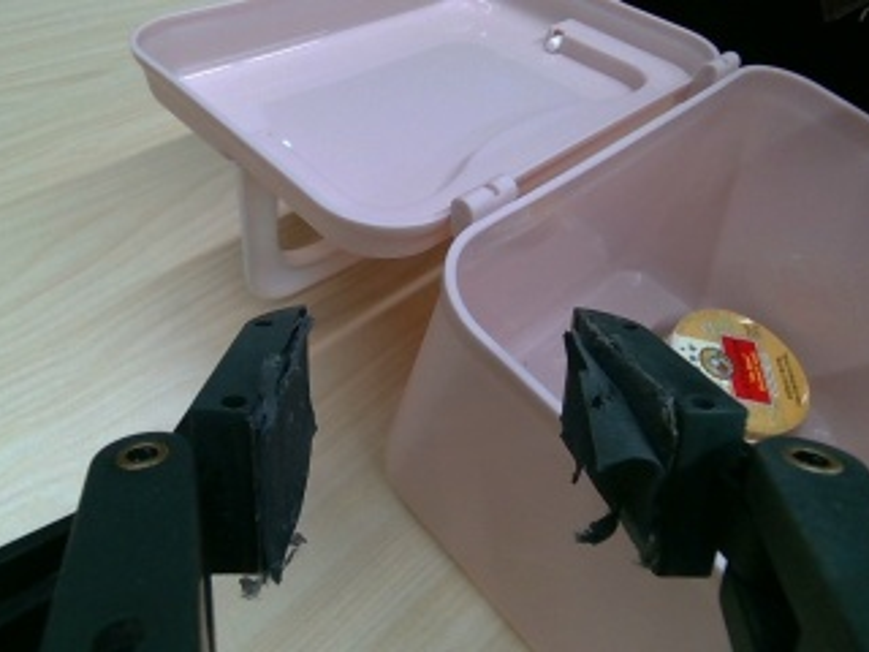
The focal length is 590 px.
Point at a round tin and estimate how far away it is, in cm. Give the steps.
Pixel: (723, 343)
Edges: (700, 311), (796, 425)
Span in the image = √((796 − 700)² + (425 − 311)²) = 149 px
Actual span ≈ 6.8 cm
Distance from the camera = focal length × actual span ÷ span in the image = 590 × 6.8 ÷ 149 = 26.9 cm
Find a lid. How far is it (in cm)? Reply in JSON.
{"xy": [389, 104], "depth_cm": 25.2}
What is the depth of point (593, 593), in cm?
16.4
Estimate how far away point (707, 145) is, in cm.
26.3
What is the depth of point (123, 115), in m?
0.346
